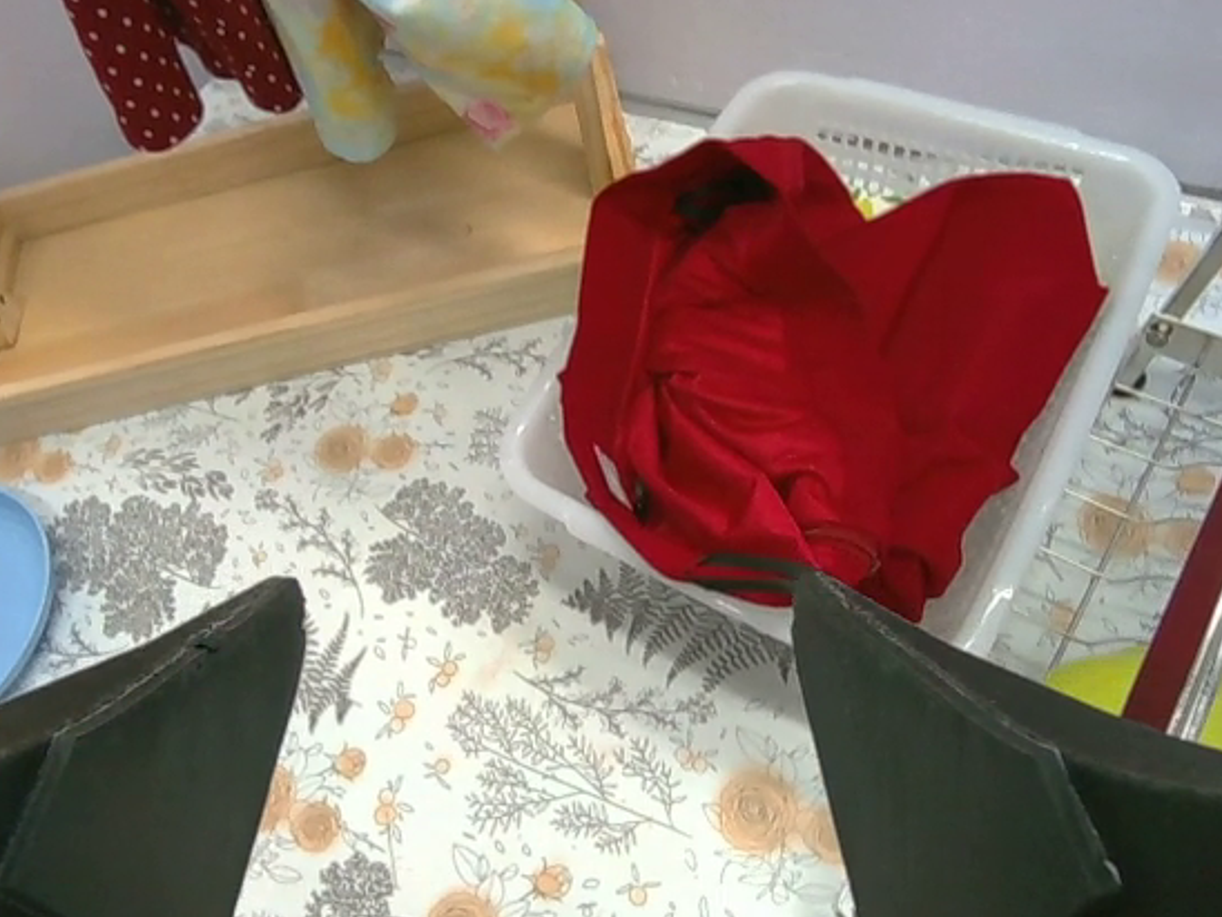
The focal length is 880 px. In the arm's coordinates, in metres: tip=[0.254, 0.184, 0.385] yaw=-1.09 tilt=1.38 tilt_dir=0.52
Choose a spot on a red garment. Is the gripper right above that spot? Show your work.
Red garment: at (801, 340)
Where the gripper would land: (692, 850)
Gap right in the picture ≈ 0.084 m
Gap up in the picture ≈ 0.238 m
Picture right, in the arm's axes = (cos(yaw), sin(yaw)) = (cos(-1.09), sin(-1.09)) = (0.462, -0.887)
Picture up, in the arm's axes = (-sin(yaw), cos(yaw)) = (0.887, 0.462)
Move = gap right × picture right + gap up × picture up = 0.084 × (0.462, -0.887) + 0.238 × (0.887, 0.462) = (0.250, 0.035) m
Target = tip + move = (0.254, 0.184) + (0.250, 0.035) = (0.504, 0.219) m
Length of the move = √(0.250² + 0.035²) = 0.252 m
Lined up (within 0.02 m)? 0.252 ≥ 0.02, so no
